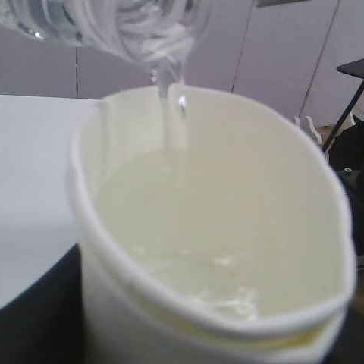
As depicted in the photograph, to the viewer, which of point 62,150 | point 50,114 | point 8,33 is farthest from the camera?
point 8,33

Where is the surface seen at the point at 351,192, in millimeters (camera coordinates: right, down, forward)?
(157, 10, 356)

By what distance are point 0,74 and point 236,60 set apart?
3.272 ft

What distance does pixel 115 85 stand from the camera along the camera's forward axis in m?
1.55

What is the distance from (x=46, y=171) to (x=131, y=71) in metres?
1.27

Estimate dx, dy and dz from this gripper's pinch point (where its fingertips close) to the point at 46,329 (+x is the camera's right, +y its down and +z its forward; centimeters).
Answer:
(-2.3, 0.1, -4.9)

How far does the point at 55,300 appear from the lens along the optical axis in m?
0.08

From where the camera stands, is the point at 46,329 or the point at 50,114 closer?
the point at 46,329

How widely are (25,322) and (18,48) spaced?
149.1 centimetres

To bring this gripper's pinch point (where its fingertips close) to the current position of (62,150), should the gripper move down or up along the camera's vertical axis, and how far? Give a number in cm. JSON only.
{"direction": "up", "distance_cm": 6.1}

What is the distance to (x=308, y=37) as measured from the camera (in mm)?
1741

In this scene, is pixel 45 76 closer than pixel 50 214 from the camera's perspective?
No

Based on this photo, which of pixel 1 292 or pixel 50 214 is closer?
pixel 1 292

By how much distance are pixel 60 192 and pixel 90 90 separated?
1.29 meters

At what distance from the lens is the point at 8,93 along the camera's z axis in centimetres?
143.1

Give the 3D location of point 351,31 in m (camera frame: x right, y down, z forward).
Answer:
(0.801, -0.710, 1.794)

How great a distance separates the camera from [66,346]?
8.3 centimetres

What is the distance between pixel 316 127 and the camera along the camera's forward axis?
6.856 feet

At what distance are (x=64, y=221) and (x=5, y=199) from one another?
0.191 ft

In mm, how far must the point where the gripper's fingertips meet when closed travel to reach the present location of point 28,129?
352

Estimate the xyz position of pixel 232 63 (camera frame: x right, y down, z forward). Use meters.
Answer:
(0.233, -0.541, 1.696)

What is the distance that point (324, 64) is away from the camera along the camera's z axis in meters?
1.85

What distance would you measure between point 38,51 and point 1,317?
4.887ft

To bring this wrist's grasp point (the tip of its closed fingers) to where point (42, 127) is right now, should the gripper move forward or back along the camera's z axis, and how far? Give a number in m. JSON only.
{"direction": "forward", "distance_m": 0.304}

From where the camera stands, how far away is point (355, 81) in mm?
1983

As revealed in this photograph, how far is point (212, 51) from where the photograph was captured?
5.340ft

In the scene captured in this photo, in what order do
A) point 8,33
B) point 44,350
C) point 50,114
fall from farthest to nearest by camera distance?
point 8,33 → point 50,114 → point 44,350
